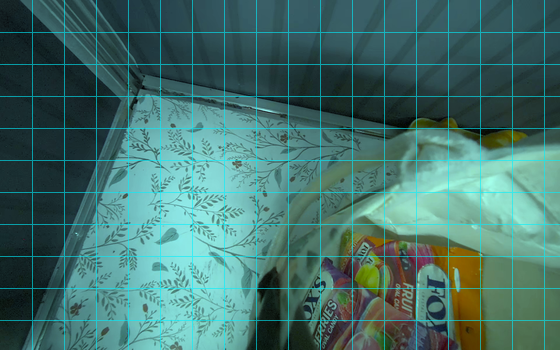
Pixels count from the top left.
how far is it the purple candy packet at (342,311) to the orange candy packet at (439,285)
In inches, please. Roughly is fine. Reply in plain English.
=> Roughly 4 inches in a straight line.
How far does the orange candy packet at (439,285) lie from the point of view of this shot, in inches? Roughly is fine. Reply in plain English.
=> Approximately 8 inches.
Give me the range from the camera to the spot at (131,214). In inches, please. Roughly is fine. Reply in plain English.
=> Its depth is about 11 inches.
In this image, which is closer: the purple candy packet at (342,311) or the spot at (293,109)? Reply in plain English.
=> The purple candy packet at (342,311), it seems.
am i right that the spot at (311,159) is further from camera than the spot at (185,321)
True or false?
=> true
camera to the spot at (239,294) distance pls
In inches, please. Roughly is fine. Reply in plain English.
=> Close to 11 inches.
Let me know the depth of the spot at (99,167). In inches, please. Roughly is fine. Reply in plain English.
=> 13 inches or so.
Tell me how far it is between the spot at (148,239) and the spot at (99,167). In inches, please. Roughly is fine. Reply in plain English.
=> They're about 7 inches apart.
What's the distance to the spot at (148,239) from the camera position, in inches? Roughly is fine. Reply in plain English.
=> I'd estimate 11 inches.
